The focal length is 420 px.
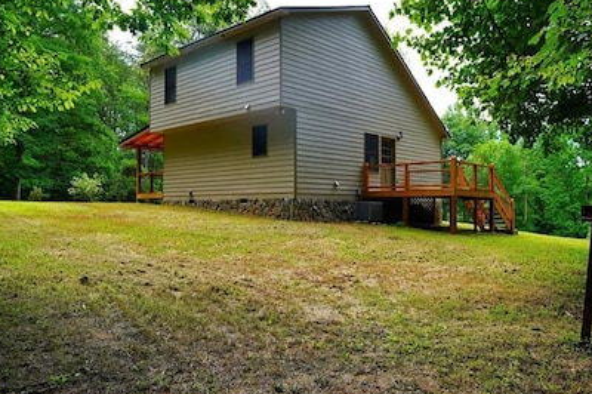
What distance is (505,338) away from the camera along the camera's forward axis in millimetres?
3946

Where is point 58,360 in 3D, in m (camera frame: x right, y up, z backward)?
(-1.80, -1.25, -3.50)

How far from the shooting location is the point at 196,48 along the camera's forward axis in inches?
587

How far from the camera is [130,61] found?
3087 cm

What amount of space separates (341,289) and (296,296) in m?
0.71

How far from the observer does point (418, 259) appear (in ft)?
25.2

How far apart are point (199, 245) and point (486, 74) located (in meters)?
5.79

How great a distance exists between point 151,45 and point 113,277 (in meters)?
3.11

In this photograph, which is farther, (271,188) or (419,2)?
(271,188)

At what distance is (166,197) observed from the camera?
17.7 m

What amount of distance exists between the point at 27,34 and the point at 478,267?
7.83m

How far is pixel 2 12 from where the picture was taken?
18.0 ft

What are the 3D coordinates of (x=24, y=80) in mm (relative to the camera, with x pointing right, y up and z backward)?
(-3482, 1516, -5874)

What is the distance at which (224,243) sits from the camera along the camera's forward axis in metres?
8.41

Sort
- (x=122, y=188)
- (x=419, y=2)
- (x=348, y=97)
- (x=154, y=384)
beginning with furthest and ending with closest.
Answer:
(x=122, y=188) > (x=348, y=97) > (x=419, y=2) > (x=154, y=384)

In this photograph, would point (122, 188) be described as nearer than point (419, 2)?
No

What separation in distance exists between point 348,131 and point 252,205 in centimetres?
404

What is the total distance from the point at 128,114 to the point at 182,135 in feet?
42.7

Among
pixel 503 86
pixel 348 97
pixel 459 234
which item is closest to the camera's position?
pixel 503 86

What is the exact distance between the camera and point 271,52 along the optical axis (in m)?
12.6

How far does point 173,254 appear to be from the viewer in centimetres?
731

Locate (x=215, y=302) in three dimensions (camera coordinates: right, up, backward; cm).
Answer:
(-89, -120, -495)

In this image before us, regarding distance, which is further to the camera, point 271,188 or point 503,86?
point 271,188
